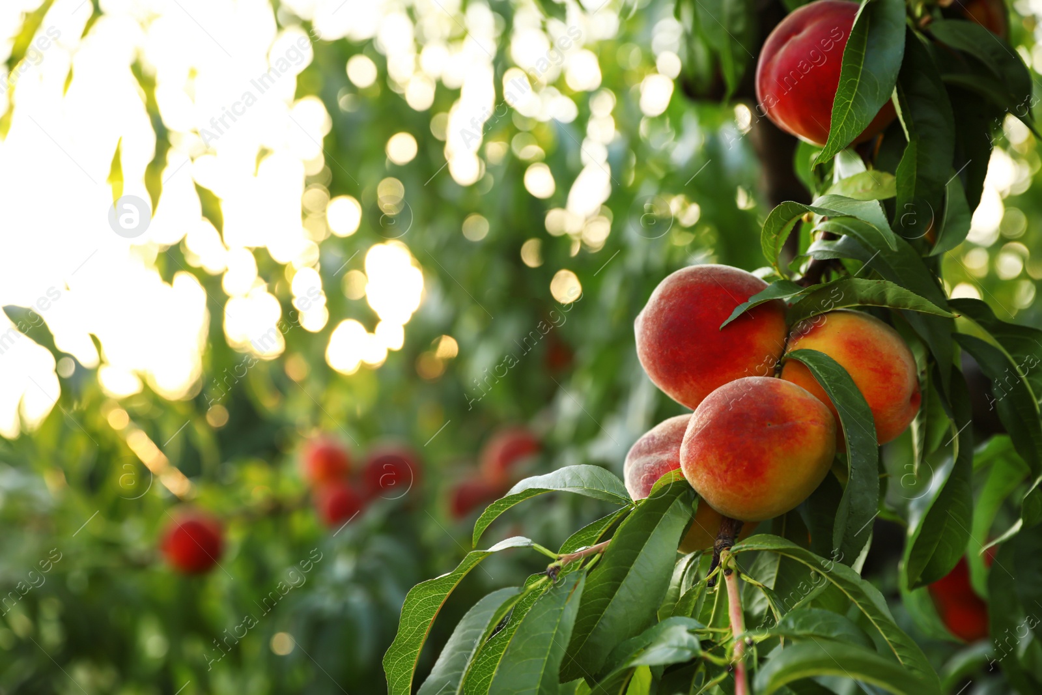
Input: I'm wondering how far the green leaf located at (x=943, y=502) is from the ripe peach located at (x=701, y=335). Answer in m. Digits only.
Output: 0.135
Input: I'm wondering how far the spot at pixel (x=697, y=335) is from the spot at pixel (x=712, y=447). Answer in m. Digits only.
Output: 0.068
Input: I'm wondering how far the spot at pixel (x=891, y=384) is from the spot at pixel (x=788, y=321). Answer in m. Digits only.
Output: 0.055
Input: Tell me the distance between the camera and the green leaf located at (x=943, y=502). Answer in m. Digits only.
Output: 0.519
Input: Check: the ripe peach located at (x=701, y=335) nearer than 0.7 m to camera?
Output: yes
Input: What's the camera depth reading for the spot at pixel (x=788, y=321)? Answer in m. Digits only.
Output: 0.517
